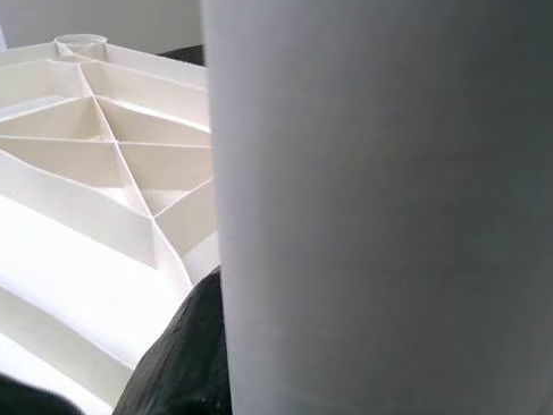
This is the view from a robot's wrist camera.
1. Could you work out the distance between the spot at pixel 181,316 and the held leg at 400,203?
Looks like 4.0 cm.
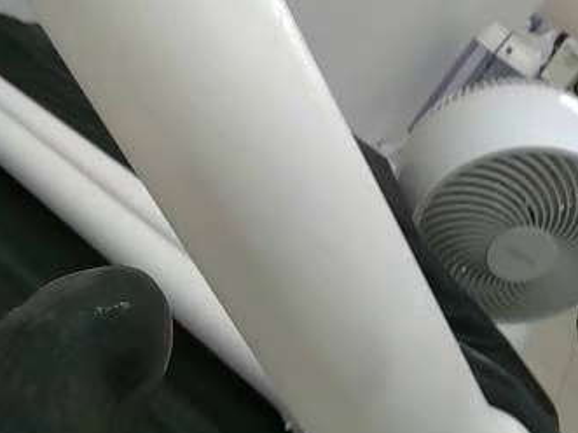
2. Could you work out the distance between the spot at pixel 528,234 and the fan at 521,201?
Looks like 4.2 cm.
